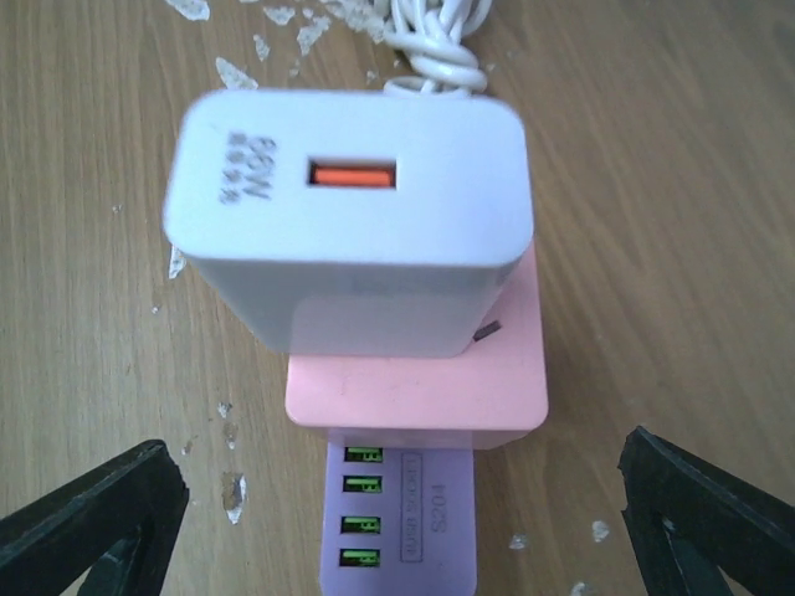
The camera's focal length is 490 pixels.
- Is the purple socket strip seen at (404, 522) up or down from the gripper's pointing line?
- down
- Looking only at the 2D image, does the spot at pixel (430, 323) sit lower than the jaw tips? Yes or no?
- no
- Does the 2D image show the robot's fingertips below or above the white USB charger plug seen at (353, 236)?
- below
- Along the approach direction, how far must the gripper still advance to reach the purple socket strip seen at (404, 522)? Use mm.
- 31 millimetres
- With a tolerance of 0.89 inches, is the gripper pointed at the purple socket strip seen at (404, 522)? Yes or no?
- no
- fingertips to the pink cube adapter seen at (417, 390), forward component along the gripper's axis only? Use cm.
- 1.7 centimetres
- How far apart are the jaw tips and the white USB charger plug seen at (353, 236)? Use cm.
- 5.2 centimetres
